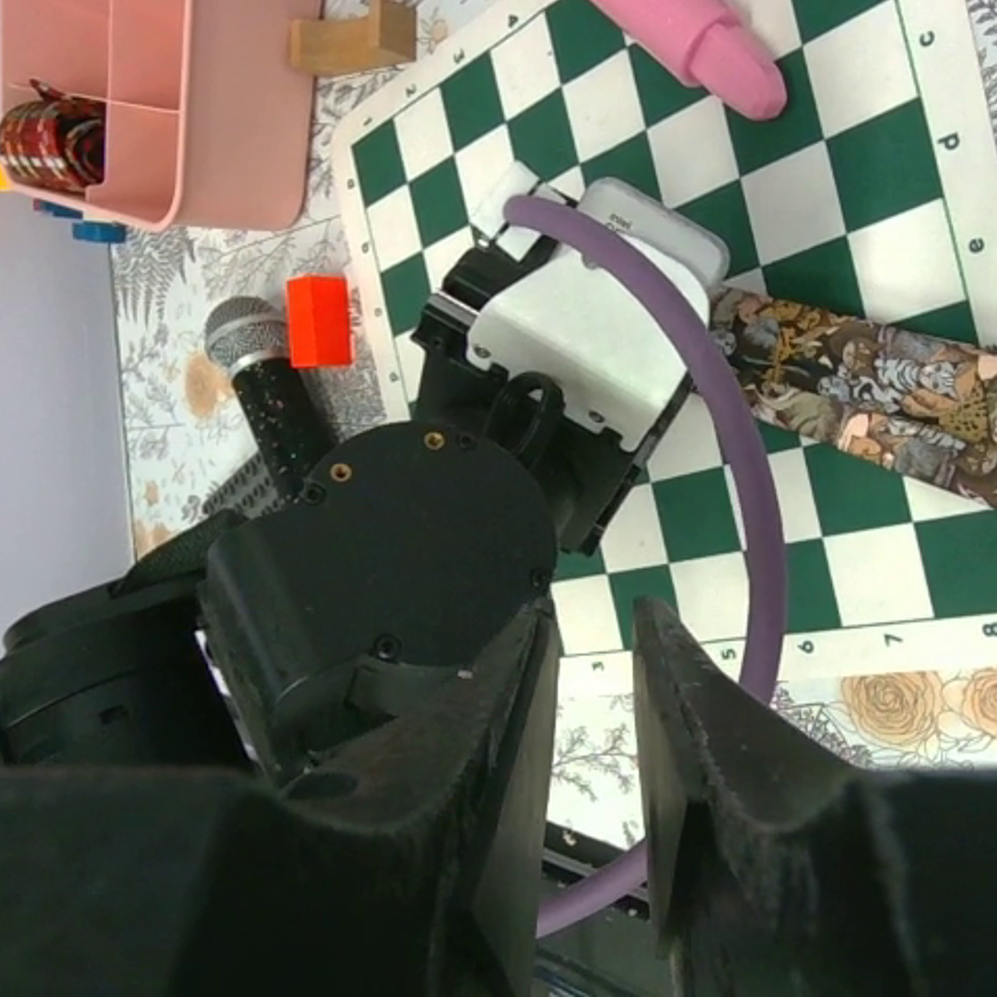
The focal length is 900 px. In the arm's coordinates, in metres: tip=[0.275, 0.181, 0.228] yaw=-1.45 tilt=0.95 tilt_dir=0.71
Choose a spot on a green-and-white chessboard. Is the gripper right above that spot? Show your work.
Green-and-white chessboard: pixel (850, 194)
Spot straight below the gripper: (971, 497)
Offset right in the picture ≈ -0.050 m
Offset up in the picture ≈ 0.110 m
Picture right, in the arm's axes = (cos(yaw), sin(yaw)) = (cos(-1.45), sin(-1.45)) = (0.121, -0.993)
Picture up, in the arm's axes = (-sin(yaw), cos(yaw)) = (0.993, 0.121)
Move = offset right · picture right + offset up · picture up = -0.050 · (0.121, -0.993) + 0.110 · (0.993, 0.121) = (0.103, 0.063) m
New position = tip + move = (0.275, 0.181) + (0.103, 0.063) = (0.378, 0.244) m
Distance to move = √(0.103² + 0.063²) = 0.121 m
Lined up (within 0.02 m)? 0.121 ≥ 0.02, so no
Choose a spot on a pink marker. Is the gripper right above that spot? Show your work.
Pink marker: pixel (702, 44)
Spot straight below the gripper: (971, 497)
Offset right in the picture ≈ -0.098 m
Offset up in the picture ≈ 0.166 m
Picture right, in the arm's axes = (cos(yaw), sin(yaw)) = (cos(-1.45), sin(-1.45)) = (0.121, -0.993)
Picture up, in the arm's axes = (-sin(yaw), cos(yaw)) = (0.993, 0.121)
Move = offset right · picture right + offset up · picture up = -0.098 · (0.121, -0.993) + 0.166 · (0.993, 0.121) = (0.153, 0.117) m
New position = tip + move = (0.275, 0.181) + (0.153, 0.117) = (0.428, 0.298) m
Distance to move = √(0.153² + 0.117²) = 0.193 m
Lined up (within 0.02 m)? 0.193 ≥ 0.02, so no
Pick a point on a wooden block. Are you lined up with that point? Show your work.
Wooden block: pixel (334, 44)
Spot straight below the gripper: (971, 497)
Offset right in the picture ≈ -0.334 m
Offset up in the picture ≈ 0.223 m
Picture right, in the arm's axes = (cos(yaw), sin(yaw)) = (cos(-1.45), sin(-1.45)) = (0.121, -0.993)
Picture up, in the arm's axes = (-sin(yaw), cos(yaw)) = (0.993, 0.121)
Move = offset right · picture right + offset up · picture up = -0.334 · (0.121, -0.993) + 0.223 · (0.993, 0.121) = (0.181, 0.359) m
New position = tip + move = (0.275, 0.181) + (0.181, 0.359) = (0.456, 0.540) m
Distance to move = √(0.181² + 0.359²) = 0.402 m
Lined up (within 0.02 m)? 0.402 ≥ 0.02, so no
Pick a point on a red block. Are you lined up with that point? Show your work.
Red block: pixel (315, 290)
Spot straight below the gripper: (971, 497)
Offset right in the picture ≈ -0.352 m
Offset up in the picture ≈ 0.094 m
Picture right, in the arm's axes = (cos(yaw), sin(yaw)) = (cos(-1.45), sin(-1.45)) = (0.121, -0.993)
Picture up, in the arm's axes = (-sin(yaw), cos(yaw)) = (0.993, 0.121)
Move = offset right · picture right + offset up · picture up = -0.352 · (0.121, -0.993) + 0.094 · (0.993, 0.121) = (0.051, 0.361) m
New position = tip + move = (0.275, 0.181) + (0.051, 0.361) = (0.326, 0.542) m
Distance to move = √(0.051² + 0.361²) = 0.365 m
Lined up (within 0.02 m)? 0.365 ≥ 0.02, so no
